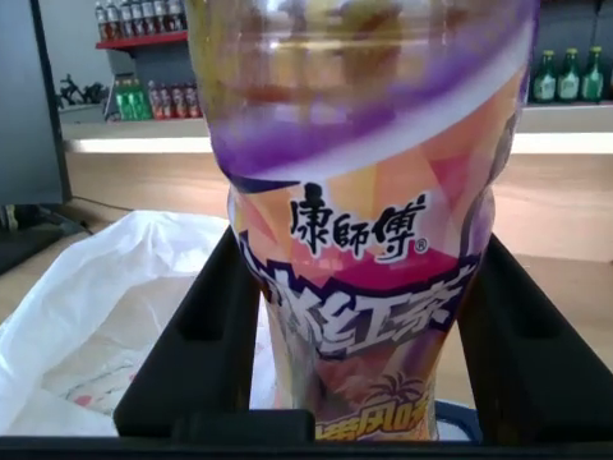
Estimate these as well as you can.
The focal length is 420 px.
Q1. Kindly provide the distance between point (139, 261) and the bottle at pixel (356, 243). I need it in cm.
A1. ~44.9 cm

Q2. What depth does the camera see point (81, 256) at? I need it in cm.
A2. ~42.0 cm

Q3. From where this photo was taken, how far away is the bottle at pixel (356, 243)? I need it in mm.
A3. ~74 mm

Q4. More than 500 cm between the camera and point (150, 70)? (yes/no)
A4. No

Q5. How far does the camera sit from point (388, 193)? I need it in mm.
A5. ~68 mm

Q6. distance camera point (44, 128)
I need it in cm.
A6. ~56.1 cm

